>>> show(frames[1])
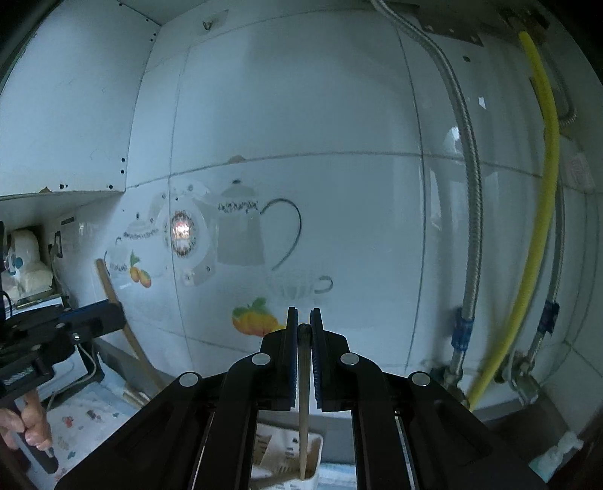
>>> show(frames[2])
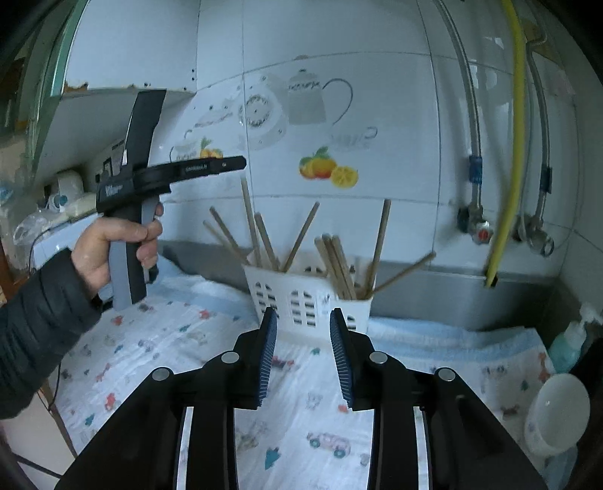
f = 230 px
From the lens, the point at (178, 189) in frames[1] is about 11.2 in away.
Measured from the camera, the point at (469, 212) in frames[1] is 6.7 in away.
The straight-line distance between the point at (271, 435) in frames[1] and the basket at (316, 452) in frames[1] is 2.7 in.
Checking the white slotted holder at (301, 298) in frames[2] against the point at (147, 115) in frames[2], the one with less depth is the point at (147, 115) in frames[2].
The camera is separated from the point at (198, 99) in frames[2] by 14.8 in.
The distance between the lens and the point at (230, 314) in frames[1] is 11.6 in.
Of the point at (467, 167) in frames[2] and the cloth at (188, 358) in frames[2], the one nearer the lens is the point at (467, 167) in frames[2].
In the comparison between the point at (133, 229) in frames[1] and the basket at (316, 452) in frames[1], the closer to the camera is the basket at (316, 452) in frames[1].
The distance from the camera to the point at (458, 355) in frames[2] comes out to 11.6 in.
